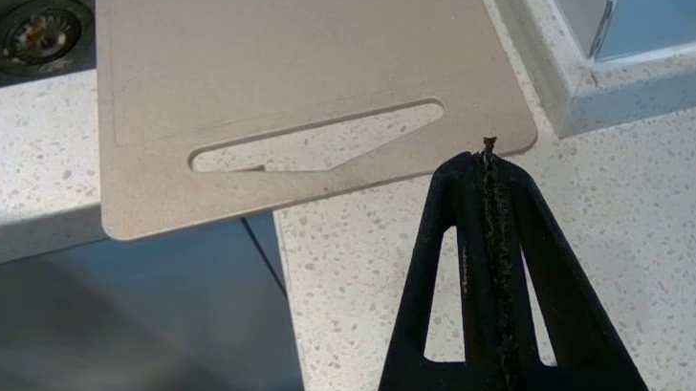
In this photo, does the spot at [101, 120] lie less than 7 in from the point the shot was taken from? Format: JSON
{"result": false}
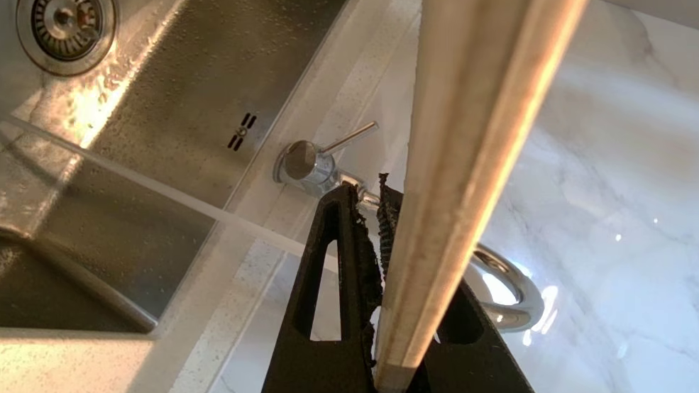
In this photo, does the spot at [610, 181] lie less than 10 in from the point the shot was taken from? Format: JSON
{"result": false}
